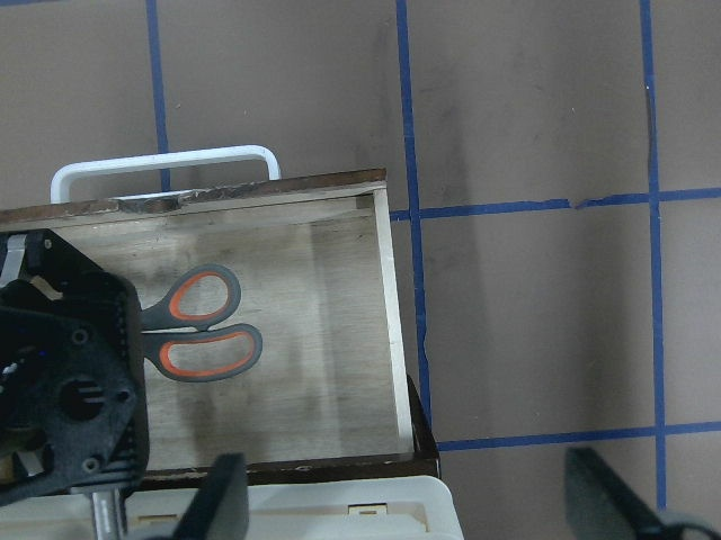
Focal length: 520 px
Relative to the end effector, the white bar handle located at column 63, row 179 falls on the left.
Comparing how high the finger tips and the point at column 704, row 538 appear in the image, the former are higher.
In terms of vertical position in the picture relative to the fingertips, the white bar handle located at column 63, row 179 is further up.
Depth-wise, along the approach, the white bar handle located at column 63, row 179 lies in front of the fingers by 24 cm.
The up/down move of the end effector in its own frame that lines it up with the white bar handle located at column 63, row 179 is 10 cm up.
